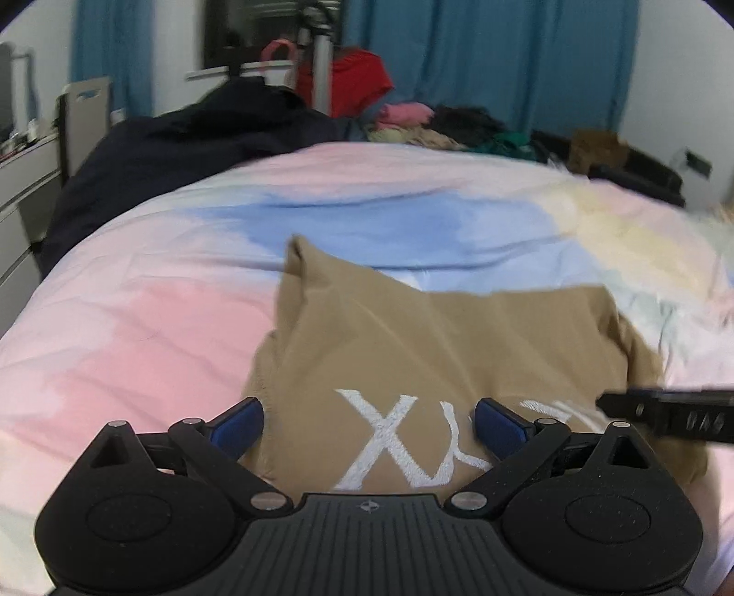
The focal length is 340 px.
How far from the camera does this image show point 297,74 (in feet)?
3.054

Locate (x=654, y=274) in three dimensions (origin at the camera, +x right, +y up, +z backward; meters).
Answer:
(0.327, 0.049, -0.286)

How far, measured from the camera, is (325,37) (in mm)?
780

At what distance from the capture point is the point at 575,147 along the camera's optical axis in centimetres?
135.3

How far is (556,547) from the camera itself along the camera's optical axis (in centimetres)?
4.3

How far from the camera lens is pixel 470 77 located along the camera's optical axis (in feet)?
4.077

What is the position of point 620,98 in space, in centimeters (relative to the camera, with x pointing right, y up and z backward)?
(145.2, 126.2, -125.1)

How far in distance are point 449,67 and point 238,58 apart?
3.238ft

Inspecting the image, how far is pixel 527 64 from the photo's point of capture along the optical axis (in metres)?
1.188

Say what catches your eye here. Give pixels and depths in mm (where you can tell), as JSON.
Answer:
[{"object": "pastel bed cover", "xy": [138, 330]}, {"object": "tan shirt", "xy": [413, 349]}, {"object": "stand", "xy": [322, 76], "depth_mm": 874}]

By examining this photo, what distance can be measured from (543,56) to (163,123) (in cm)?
173.2

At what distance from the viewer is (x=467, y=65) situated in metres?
1.205

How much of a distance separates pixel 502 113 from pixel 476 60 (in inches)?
11.80

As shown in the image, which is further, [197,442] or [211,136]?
[211,136]

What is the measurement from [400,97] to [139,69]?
1291mm

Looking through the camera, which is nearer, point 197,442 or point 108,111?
point 197,442

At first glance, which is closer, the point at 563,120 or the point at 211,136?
the point at 211,136

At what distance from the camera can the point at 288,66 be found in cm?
124.6
